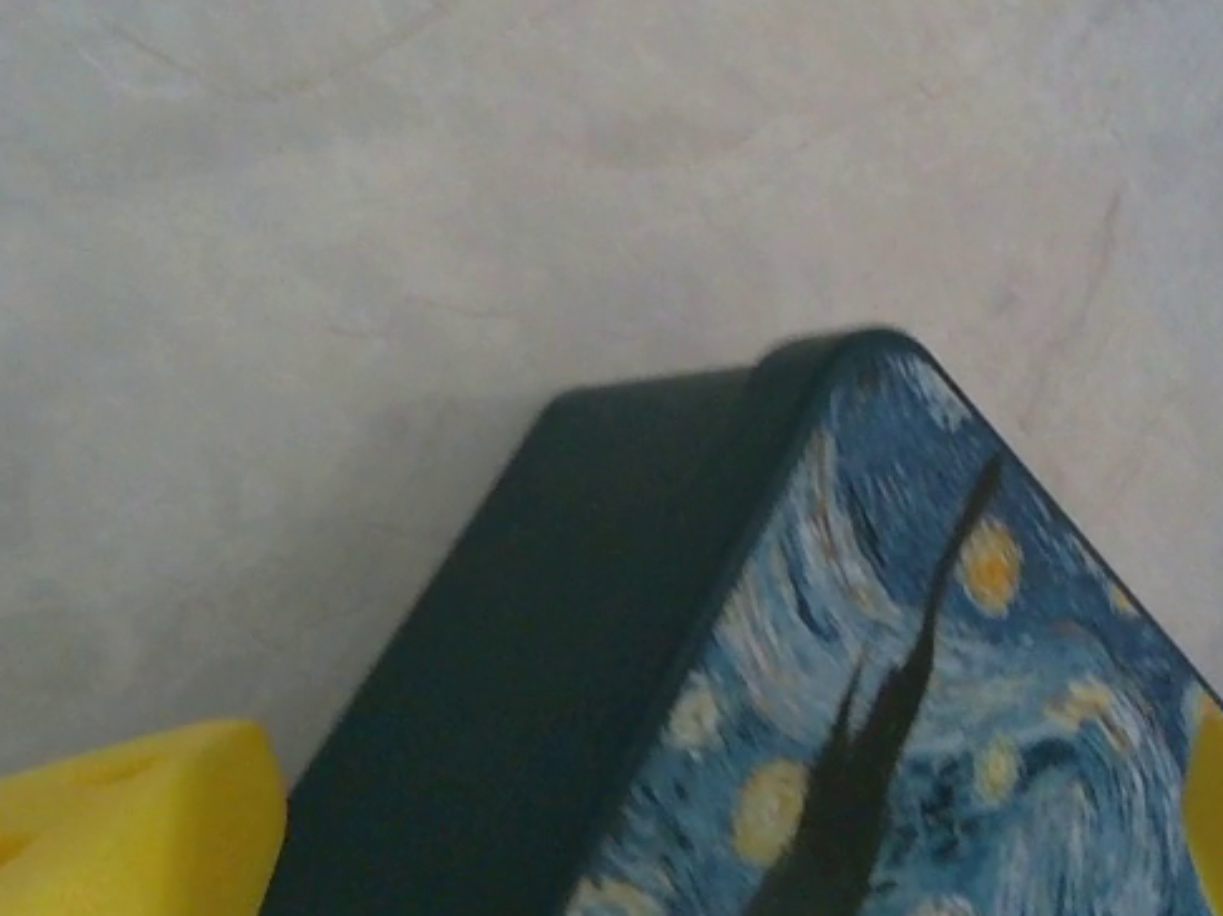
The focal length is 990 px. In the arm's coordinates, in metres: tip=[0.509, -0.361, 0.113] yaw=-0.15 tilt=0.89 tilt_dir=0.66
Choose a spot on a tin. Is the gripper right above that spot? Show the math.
Tin: at (763, 720)
Where the gripper would land: (658, 750)
Offset right in the image ≈ 0.013 m
Offset up in the image ≈ 0.002 m
Image right, in the arm's axes = (cos(yaw), sin(yaw)) = (cos(-0.15), sin(-0.15)) = (0.989, -0.149)
Image up, in the arm's axes = (-sin(yaw), cos(yaw)) = (0.149, 0.989)
Move = offset right · image right + offset up · image up = 0.013 · (0.989, -0.149) + 0.002 · (0.149, 0.989) = (0.013, 0.000) m
New position = tip + move = (0.509, -0.361) + (0.013, 0.000) = (0.522, -0.361) m
Distance to move = √(0.013² + 0.000²) = 0.013 m
Lined up (within 0.02 m)? 0.013 < 0.02, so yes
